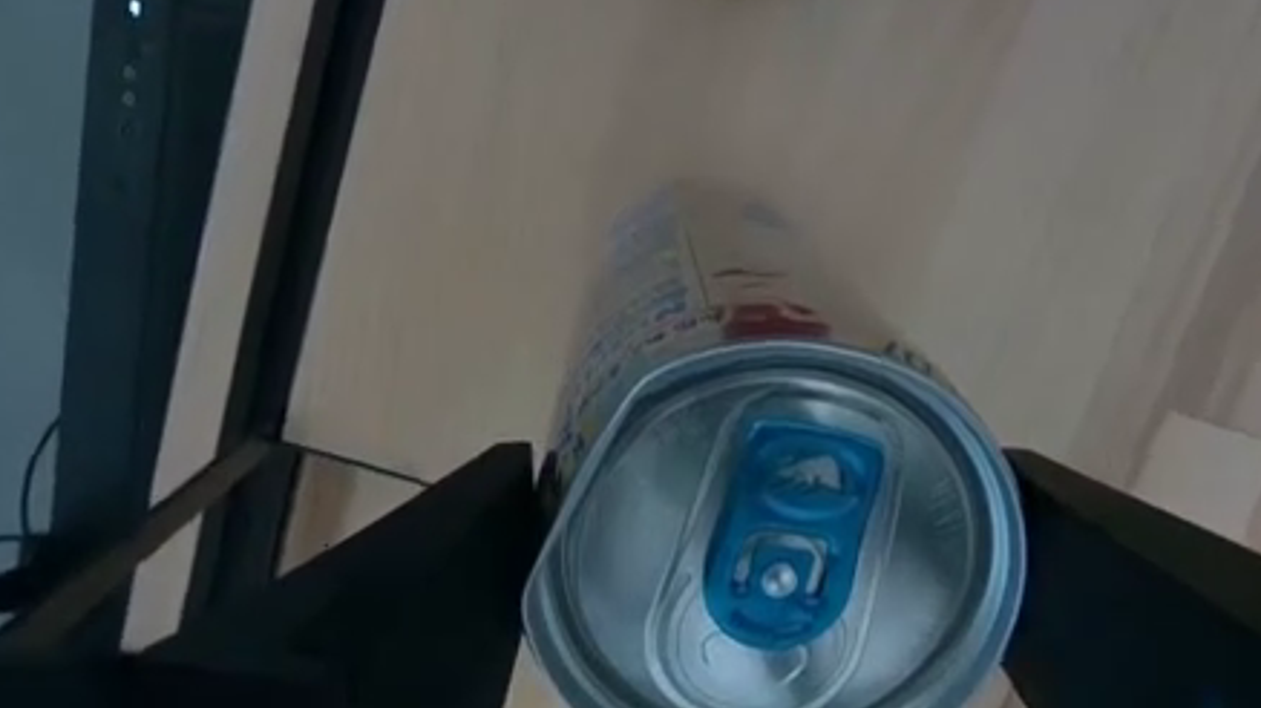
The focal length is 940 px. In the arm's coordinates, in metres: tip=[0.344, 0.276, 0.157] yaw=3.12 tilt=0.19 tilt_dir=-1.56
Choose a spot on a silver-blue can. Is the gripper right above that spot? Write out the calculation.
Silver-blue can: at (775, 588)
Where the gripper would land: (789, 499)
Error right in the image ≈ -0.003 m
Error up in the image ≈ -0.004 m
Image right, in the arm's axes = (cos(yaw), sin(yaw)) = (cos(3.12), sin(3.12)) = (-1.000, 0.022)
Image up, in the arm's axes = (-sin(yaw), cos(yaw)) = (-0.022, -1.000)
Move = error right * image right + error up * image up = -0.003 * (-1.000, 0.022) + (-0.004) * (-0.022, -1.000) = (0.003, 0.004) m
New position = tip + move = (0.344, 0.276) + (0.003, 0.004) = (0.347, 0.280) m
Length of the move = sqrt(0.003^2 + 0.004^2) = 0.005 m
Lined up (within 0.02 m)? 0.005 < 0.02, so yes
